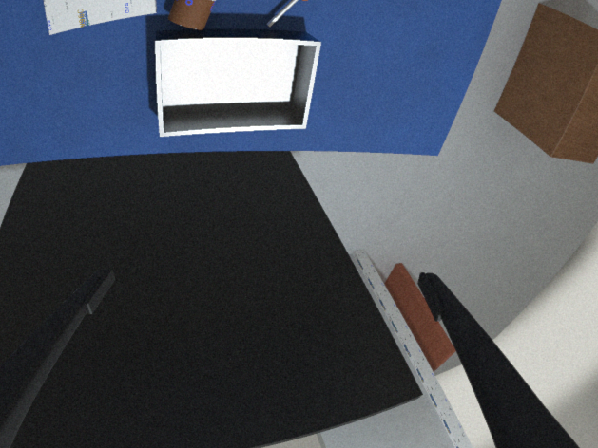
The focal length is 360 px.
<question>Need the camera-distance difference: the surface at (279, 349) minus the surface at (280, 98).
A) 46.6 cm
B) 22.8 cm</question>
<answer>B)</answer>
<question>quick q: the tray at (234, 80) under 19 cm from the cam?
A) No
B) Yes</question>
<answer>A)</answer>
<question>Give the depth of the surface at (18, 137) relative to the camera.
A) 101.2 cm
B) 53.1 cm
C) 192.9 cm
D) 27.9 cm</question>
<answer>D)</answer>
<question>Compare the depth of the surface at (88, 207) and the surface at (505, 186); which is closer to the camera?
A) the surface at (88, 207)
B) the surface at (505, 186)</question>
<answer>A)</answer>
